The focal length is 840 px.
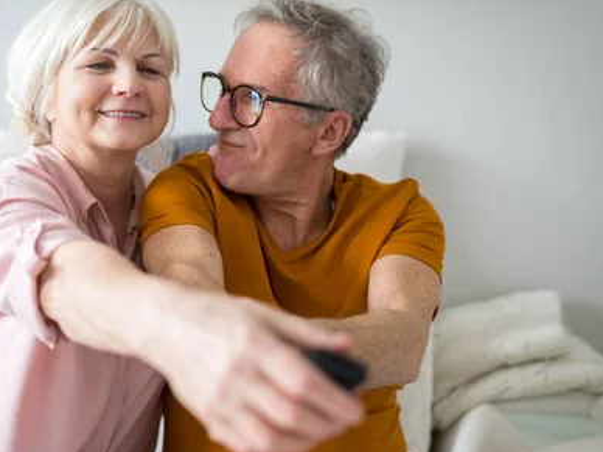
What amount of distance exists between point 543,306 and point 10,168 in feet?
5.58

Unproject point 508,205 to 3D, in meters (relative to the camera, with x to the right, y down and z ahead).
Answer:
(0.65, -0.06, 2.66)

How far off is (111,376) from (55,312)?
0.39 metres

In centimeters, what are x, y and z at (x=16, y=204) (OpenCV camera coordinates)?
(-38, -3, 110)

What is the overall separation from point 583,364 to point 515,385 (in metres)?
0.21

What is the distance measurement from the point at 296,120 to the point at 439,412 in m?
1.01

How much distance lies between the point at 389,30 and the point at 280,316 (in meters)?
1.99

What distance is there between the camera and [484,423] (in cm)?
203

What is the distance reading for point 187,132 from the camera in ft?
8.38

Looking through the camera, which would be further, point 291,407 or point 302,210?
point 302,210

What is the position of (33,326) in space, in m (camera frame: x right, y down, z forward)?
(-0.30, 0.11, 0.93)

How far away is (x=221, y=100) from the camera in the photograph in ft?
4.89

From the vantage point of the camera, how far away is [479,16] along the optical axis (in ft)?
8.53

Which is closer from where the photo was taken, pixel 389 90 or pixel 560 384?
pixel 560 384

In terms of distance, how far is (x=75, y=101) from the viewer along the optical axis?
1295mm

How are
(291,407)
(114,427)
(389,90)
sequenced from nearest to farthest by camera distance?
(291,407), (114,427), (389,90)

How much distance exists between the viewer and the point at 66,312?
2.87ft

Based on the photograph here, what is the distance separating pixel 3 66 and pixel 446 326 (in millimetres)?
1522

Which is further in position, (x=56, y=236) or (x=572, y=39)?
(x=572, y=39)

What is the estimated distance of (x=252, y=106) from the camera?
4.81 ft

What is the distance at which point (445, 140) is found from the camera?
2620 millimetres

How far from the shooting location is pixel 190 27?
99.6 inches

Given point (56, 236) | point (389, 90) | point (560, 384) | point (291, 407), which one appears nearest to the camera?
point (291, 407)
